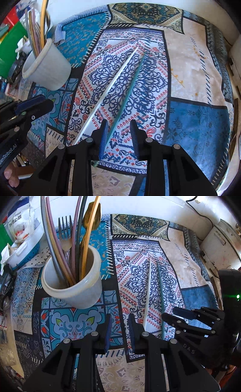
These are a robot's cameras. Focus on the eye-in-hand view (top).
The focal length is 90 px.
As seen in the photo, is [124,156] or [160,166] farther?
[124,156]

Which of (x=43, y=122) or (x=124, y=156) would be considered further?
(x=43, y=122)

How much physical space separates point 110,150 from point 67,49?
0.930 feet

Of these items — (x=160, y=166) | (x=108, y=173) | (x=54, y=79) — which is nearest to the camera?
(x=160, y=166)

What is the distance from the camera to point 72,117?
0.508ft

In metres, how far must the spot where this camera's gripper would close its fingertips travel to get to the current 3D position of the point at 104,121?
0.026

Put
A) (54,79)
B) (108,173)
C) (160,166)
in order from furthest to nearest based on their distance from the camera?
(54,79), (108,173), (160,166)

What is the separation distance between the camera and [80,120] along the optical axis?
151 millimetres

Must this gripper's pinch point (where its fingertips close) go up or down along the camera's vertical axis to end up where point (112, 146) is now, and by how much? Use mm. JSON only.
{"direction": "down", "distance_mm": 36}

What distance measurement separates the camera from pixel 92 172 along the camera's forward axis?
0.399 feet

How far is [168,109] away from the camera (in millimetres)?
132

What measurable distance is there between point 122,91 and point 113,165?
12.3 centimetres

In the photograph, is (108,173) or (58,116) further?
(58,116)

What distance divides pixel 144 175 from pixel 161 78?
0.166m

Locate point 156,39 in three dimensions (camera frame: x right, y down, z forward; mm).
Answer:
(91, -143, 173)

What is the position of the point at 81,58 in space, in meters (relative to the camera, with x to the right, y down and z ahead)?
(-0.088, -0.100, 0.195)

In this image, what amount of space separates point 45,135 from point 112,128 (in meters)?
0.165

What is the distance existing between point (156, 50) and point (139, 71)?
0.233 ft

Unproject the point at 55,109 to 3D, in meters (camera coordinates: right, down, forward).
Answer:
(-0.135, 0.021, 0.168)

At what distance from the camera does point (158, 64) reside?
0.501 feet

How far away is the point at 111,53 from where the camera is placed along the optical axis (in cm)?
17.9

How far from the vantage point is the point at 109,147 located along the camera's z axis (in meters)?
0.132

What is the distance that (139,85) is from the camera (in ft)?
0.498

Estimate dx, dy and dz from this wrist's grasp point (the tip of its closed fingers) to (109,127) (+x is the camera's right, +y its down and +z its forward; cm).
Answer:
(-1.3, 0.8, 1.1)

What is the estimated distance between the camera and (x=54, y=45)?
124mm

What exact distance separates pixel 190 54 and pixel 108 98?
8.43 inches

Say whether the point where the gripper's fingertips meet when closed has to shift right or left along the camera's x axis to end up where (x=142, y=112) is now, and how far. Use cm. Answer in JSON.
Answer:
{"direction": "right", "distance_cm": 3.7}
